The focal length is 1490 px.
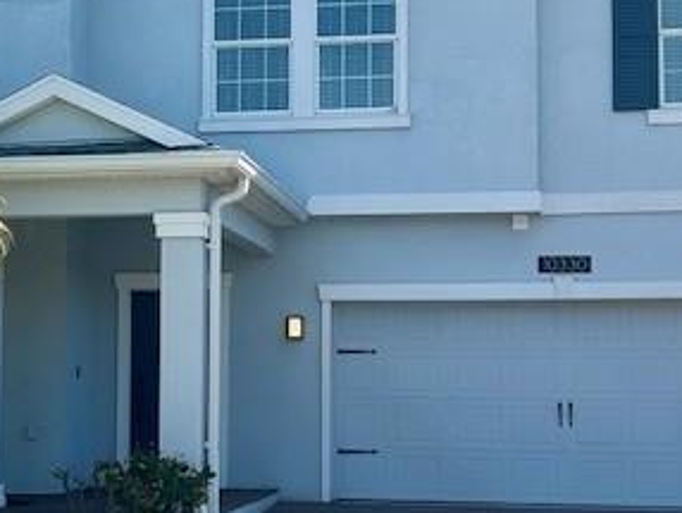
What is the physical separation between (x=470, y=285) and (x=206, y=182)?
4209 millimetres

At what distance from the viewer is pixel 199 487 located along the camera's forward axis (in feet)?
39.4

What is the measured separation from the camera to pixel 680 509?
51.6 ft

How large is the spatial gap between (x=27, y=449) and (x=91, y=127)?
13.4 feet

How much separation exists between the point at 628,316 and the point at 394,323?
2489mm

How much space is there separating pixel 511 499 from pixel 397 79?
4.64 m

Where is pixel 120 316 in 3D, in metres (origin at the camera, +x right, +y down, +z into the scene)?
(-2.43, 0.66, 16.31)

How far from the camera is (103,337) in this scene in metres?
16.3

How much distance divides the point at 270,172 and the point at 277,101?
0.83 metres

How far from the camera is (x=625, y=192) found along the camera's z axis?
52.4 ft

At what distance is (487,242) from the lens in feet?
52.8

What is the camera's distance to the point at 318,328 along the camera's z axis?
16.3m

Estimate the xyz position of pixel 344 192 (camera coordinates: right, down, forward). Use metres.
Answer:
(0.04, -0.69, 15.96)

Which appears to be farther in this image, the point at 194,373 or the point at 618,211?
the point at 618,211

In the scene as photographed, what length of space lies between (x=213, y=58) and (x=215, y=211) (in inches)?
153

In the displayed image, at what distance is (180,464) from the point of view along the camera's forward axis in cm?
1209

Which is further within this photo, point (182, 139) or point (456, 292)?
point (456, 292)

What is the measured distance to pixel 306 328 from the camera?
16.3 m

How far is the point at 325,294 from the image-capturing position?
53.1 ft

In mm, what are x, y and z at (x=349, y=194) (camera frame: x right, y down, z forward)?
(86, -664, 15957)
